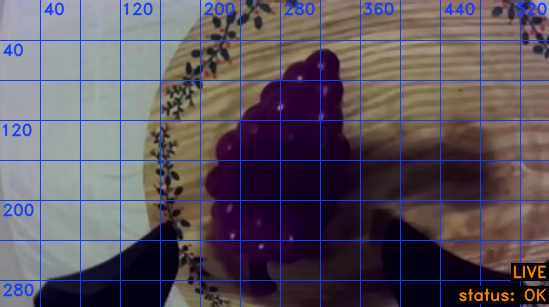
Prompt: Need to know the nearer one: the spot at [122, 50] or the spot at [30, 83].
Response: Looks like the spot at [122, 50].

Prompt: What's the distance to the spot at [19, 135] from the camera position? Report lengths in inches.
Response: Looks like 10.8 inches.

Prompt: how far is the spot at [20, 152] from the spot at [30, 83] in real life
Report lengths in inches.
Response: Estimated: 3.3 inches.

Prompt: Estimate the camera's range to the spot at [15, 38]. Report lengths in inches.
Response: The depth is 9.8 inches.

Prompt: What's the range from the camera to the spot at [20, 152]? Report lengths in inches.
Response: The spot at [20, 152] sits about 11.0 inches away.

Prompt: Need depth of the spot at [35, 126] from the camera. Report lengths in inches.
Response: Approximately 10.3 inches.

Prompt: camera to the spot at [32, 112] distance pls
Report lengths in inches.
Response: The camera is 10.3 inches from the spot at [32, 112].

